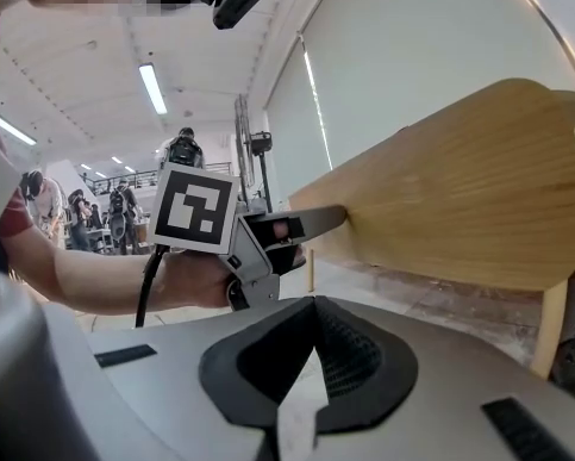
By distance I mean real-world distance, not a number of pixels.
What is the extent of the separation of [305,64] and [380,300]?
2.374 meters

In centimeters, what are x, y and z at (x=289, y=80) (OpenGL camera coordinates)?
(-4.3, 200.8, -196.6)

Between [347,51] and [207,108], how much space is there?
3246 millimetres

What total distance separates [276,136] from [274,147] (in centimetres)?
21.4

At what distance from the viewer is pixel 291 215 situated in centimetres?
16.9

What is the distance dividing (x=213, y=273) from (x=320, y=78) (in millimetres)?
2012

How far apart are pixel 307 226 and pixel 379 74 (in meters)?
1.354

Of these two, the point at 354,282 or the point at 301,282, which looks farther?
the point at 301,282

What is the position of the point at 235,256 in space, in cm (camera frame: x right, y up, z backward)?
(-4.2, -2.1, -14.6)

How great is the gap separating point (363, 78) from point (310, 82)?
84.2 cm

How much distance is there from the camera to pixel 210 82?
2.479m

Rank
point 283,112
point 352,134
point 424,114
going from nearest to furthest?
1. point 424,114
2. point 352,134
3. point 283,112

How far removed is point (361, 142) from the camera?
1185mm

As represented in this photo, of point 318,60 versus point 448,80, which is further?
point 318,60

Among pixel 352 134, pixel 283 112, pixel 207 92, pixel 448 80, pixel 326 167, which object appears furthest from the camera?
pixel 207 92

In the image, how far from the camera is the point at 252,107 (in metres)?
3.166

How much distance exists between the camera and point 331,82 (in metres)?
1.287

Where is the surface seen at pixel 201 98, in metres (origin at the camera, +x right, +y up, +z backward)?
(-1.736, 2.436, -2.834)

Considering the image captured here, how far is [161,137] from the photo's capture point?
3.430 m

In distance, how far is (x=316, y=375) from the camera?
15.08 inches

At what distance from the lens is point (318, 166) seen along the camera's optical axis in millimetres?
1824

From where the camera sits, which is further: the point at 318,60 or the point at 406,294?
the point at 318,60

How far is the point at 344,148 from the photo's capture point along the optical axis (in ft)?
4.501
